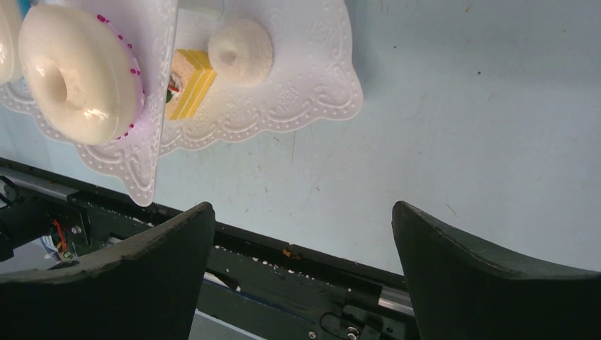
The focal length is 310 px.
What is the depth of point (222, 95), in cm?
30.3
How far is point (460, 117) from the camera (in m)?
0.234
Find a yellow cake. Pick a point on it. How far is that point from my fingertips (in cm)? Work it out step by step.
Where the fingertips would meet: pixel (302, 206), depth ≈ 14.9 cm
Yellow cake: pixel (193, 74), depth ≈ 26.9 cm
Ahead = object depth - fingertip depth = 26.9 - 14.9 = 12.0 cm
Right of the fingertips ≈ -9.7 cm
Down from the fingertips ≈ -10.3 cm
Distance = √(ahead² + right² + down²) = √(12.0² + (-9.7)² + (-10.3)²) = 18.6 cm
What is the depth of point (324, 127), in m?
0.278
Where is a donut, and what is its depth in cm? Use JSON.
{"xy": [80, 67], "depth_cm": 13.4}
